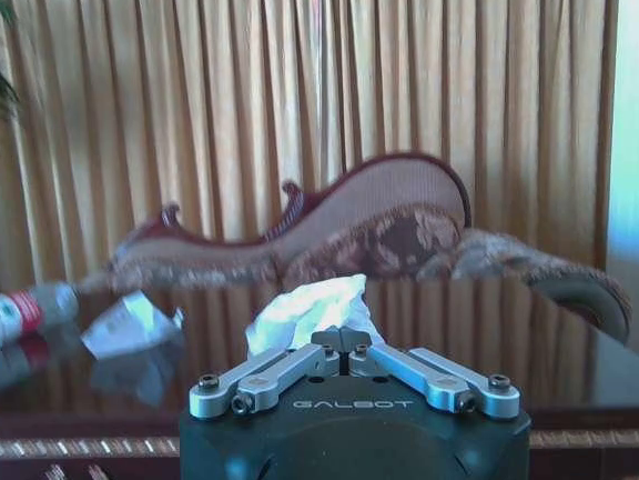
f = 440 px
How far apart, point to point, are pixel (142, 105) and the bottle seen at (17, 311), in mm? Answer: 2158 millimetres.
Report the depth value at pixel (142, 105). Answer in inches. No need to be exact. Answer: 98 inches.
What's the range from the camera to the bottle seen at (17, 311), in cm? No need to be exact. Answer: 60 centimetres.
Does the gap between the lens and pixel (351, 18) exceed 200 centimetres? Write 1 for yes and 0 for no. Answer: 1
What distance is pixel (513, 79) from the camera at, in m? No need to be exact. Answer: 2.44 metres.
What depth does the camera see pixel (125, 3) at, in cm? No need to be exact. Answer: 238 centimetres.
